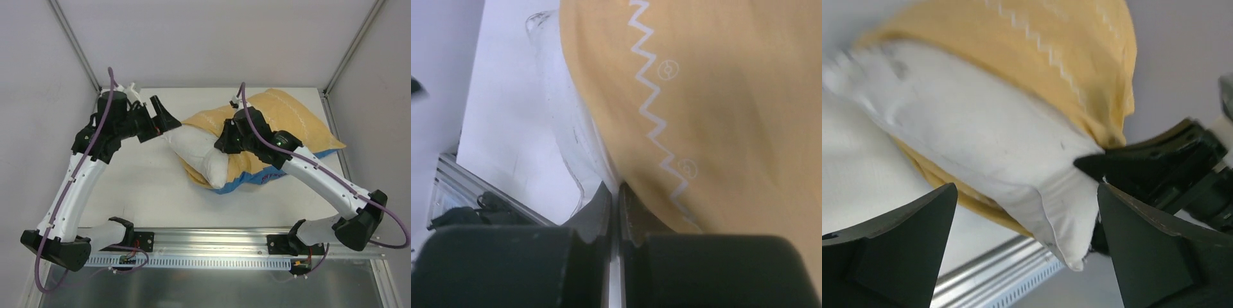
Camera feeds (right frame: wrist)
distance from the pillow seen at 963,122 to the pillowcase seen at 1073,57 = 14 centimetres
depth of the pillow seen at 963,122 = 23 centimetres
range to the pillowcase seen at 1073,57 = 28 centimetres
range offset the surface at 939,298 behind the surface at 1163,220 = 35 centimetres
front-most of the surface at 915,274, the surface at 945,230 = The surface at 915,274
the surface at 849,124 depth (from camera) = 34 centimetres
distance from camera to the surface at 945,255 = 44 centimetres
